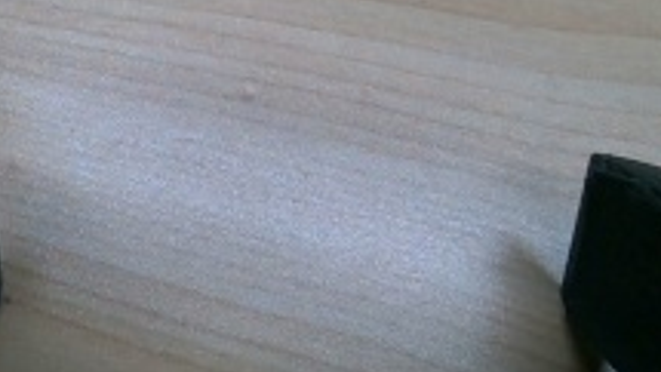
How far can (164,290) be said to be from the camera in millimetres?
98

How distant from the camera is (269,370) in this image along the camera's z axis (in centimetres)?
9.5

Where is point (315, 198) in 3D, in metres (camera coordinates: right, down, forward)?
(-0.003, 0.002, 0.107)

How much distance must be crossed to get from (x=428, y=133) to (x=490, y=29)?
0.026m

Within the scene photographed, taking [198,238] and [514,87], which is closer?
[198,238]

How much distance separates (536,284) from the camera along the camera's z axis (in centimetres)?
10.7

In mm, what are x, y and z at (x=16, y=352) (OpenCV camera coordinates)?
(-45, 24, 90)

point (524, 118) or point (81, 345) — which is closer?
point (81, 345)

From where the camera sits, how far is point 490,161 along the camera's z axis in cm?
11.5

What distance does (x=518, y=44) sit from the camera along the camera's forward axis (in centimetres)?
12.6

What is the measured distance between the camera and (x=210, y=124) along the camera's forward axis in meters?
0.110

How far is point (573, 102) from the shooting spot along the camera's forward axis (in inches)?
4.80

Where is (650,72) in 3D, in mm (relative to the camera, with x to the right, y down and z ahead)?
(55, -20, 127)

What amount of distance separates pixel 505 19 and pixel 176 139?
6.5 centimetres

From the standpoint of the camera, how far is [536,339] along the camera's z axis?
0.338 feet

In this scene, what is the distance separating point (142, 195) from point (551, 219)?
64 millimetres

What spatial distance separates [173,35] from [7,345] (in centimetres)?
5.9

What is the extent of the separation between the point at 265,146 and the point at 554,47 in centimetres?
5.6

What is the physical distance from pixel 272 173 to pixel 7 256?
0.142 feet

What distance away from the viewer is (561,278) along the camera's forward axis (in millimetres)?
108
